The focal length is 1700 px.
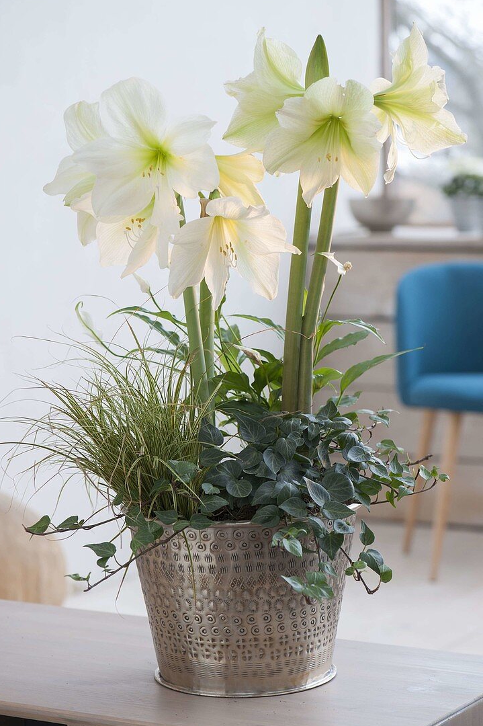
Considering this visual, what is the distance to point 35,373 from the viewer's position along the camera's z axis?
3991 millimetres

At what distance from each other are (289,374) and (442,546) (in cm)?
404

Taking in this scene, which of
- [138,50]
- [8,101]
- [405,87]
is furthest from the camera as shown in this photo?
[138,50]

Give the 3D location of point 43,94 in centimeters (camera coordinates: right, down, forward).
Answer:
(-47, -64, 402)

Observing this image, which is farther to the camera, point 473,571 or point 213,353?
point 473,571

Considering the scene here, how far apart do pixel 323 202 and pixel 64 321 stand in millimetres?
2813

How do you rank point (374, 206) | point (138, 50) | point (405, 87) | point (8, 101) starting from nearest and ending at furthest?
1. point (405, 87)
2. point (8, 101)
3. point (138, 50)
4. point (374, 206)

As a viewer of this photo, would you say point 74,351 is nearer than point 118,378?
No

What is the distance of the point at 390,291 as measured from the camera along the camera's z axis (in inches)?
241

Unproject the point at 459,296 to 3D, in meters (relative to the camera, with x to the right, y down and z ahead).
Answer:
(0.73, -0.22, 5.70)

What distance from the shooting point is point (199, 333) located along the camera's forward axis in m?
1.50

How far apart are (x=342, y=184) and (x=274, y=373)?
5.48 m

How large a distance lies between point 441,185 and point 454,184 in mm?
550

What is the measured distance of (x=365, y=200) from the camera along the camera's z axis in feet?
21.3

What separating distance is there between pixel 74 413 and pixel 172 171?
10.6 inches

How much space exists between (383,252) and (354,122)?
4900mm

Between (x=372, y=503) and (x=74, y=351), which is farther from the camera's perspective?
(x=74, y=351)

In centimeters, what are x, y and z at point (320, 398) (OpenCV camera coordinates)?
(29, 13, 627)

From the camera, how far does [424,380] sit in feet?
17.1

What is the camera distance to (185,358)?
1560 millimetres

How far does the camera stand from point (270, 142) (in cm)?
128

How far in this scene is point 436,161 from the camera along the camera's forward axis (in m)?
6.92

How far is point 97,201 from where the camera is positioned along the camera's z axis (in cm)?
131
